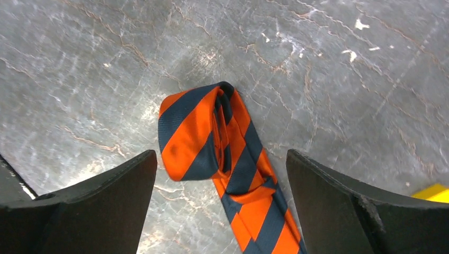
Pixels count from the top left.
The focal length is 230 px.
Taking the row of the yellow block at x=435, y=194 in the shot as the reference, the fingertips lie above it.
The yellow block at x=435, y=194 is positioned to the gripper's right.
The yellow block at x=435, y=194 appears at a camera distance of 0.188 m.
